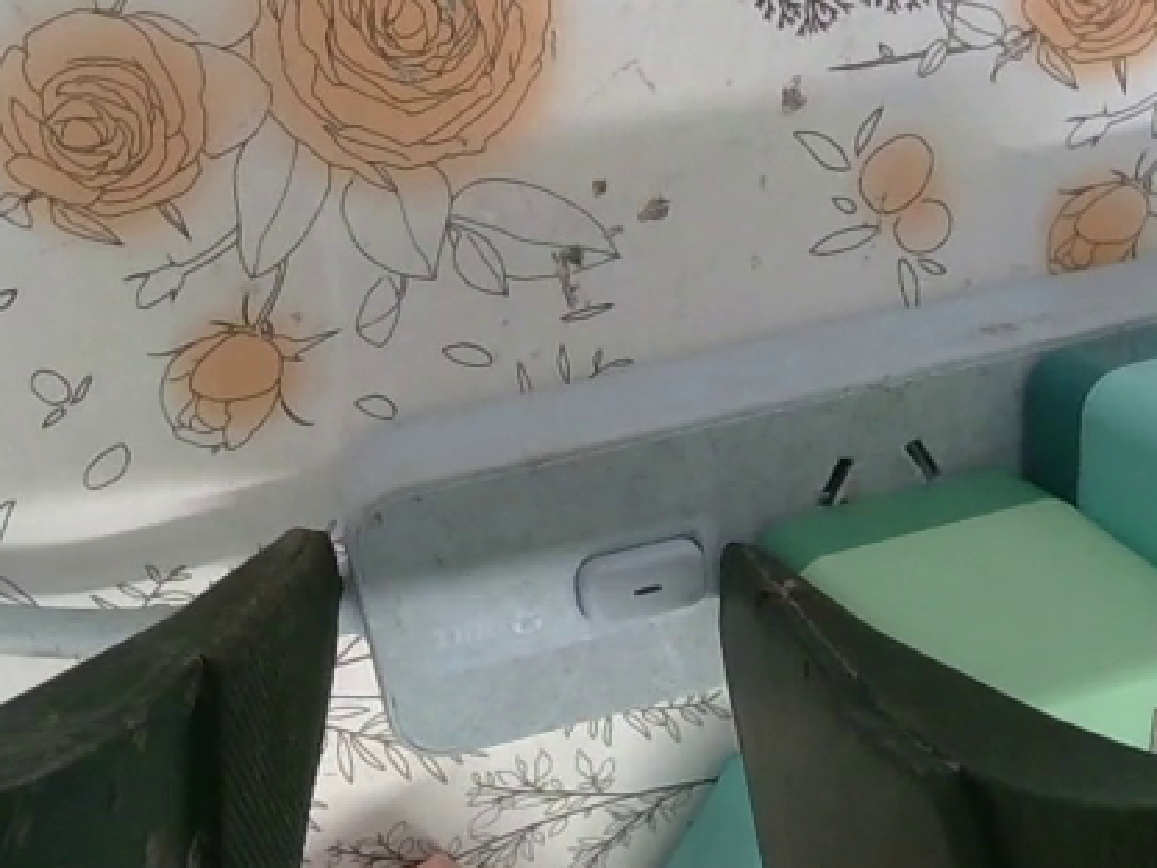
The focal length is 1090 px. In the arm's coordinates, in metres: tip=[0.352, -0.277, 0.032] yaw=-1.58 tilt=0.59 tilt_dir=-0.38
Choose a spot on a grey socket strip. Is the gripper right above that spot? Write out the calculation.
Grey socket strip: pixel (485, 504)
Where the gripper would land: (524, 559)
Offset right in the picture: about -0.005 m
Offset up in the picture: about 0.009 m
Picture right, in the arm's axes = (cos(yaw), sin(yaw)) = (cos(-1.58), sin(-1.58)) = (-0.009, -1.000)
Picture up, in the arm's axes = (-sin(yaw), cos(yaw)) = (1.000, -0.009)
Move = offset right * picture right + offset up * picture up = -0.005 * (-0.009, -1.000) + 0.009 * (1.000, -0.009) = (0.009, 0.005) m
New position = tip + move = (0.352, -0.277) + (0.009, 0.005) = (0.361, -0.272) m
Distance to move = sqrt(0.009^2 + 0.005^2) = 0.010 m
Lined up (within 0.02 m)? 0.010 < 0.02, so yes
